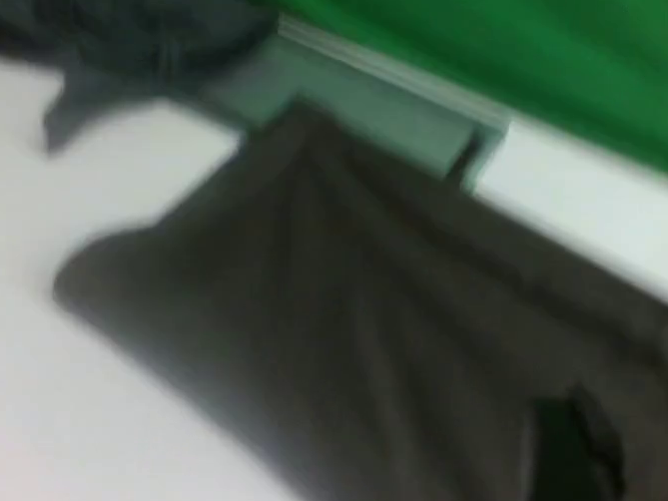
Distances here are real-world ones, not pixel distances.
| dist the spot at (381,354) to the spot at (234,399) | 0.092 m |
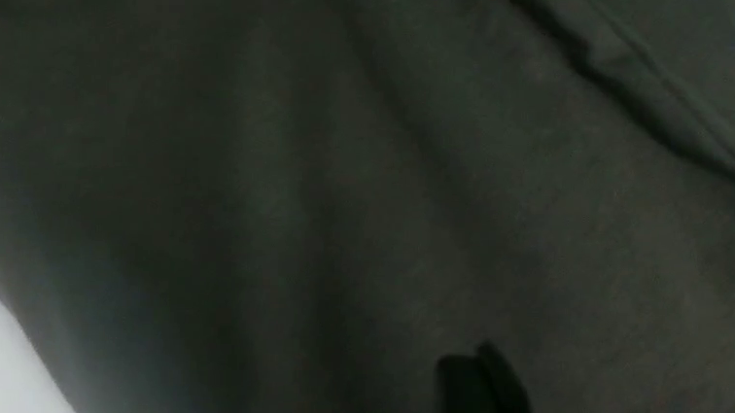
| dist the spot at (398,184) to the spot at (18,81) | 0.143 m |
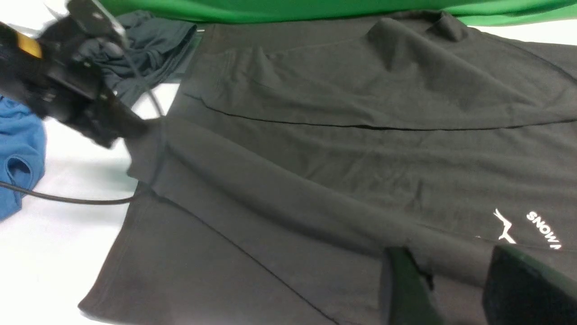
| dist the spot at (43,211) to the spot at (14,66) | 0.269 m |
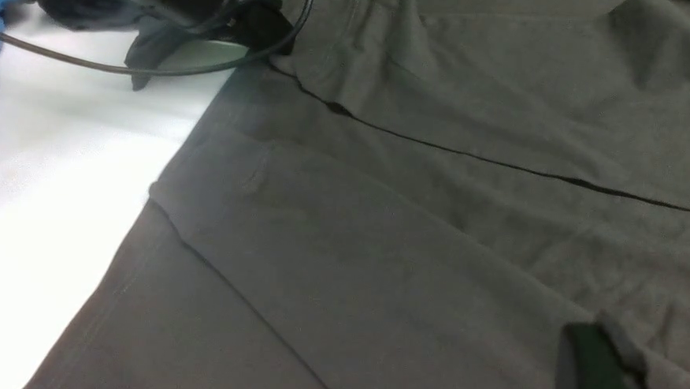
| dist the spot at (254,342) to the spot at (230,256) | 0.067 m |
